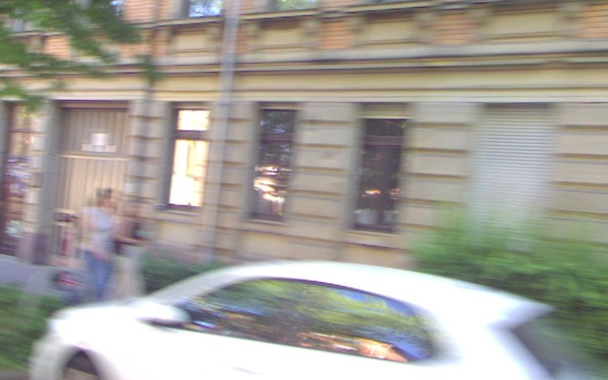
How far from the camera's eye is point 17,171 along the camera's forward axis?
1541cm

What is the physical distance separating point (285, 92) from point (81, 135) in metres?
5.53

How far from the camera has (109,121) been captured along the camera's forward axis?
14209 mm

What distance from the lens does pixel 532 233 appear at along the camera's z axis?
26.4 ft

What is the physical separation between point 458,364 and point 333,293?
86cm

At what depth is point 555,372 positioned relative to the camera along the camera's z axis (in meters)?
3.59

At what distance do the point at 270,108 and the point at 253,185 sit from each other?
1389 mm

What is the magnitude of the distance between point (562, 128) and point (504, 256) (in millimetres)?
2589

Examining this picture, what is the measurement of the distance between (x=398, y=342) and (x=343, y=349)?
41 cm

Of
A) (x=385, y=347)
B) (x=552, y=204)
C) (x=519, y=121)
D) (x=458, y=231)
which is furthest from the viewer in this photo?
(x=519, y=121)

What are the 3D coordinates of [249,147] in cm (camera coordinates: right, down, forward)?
(-99, -74, 1219)

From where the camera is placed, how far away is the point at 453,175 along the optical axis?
1037cm

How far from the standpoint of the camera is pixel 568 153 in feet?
31.7

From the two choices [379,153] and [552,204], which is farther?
[379,153]

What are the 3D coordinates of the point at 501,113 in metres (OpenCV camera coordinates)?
(2.96, -1.09, 10.43)

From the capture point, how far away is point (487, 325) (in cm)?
359

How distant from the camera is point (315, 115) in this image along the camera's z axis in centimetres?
1157

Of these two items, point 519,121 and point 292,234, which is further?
point 292,234

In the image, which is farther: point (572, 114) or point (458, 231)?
point (572, 114)

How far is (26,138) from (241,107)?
624 centimetres

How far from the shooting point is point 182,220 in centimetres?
1274

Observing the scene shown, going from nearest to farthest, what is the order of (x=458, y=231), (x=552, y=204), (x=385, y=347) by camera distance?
(x=385, y=347)
(x=458, y=231)
(x=552, y=204)

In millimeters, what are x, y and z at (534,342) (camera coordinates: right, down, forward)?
(1245, 801, 3683)
